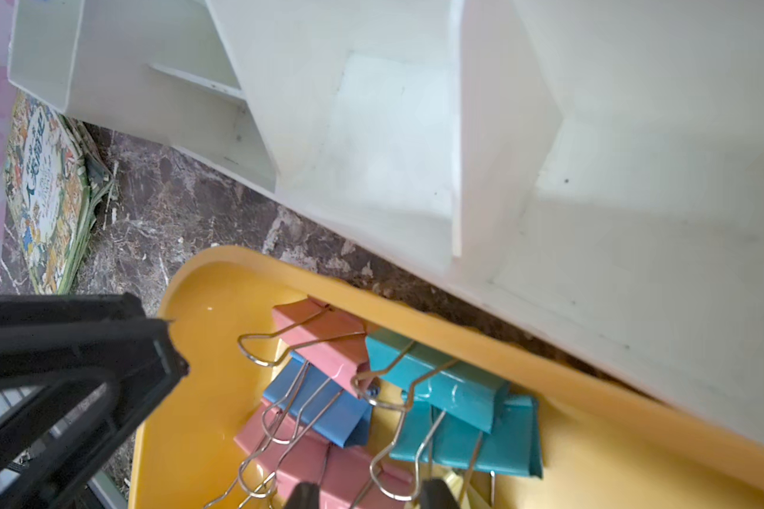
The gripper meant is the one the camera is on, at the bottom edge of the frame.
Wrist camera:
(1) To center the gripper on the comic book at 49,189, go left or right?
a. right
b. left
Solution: b. left
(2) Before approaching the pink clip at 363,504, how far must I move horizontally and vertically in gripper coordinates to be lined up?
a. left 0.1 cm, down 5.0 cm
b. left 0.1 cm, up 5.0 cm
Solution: a. left 0.1 cm, down 5.0 cm
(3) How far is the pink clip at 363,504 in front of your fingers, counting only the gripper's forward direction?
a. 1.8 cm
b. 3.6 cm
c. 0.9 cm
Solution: b. 3.6 cm
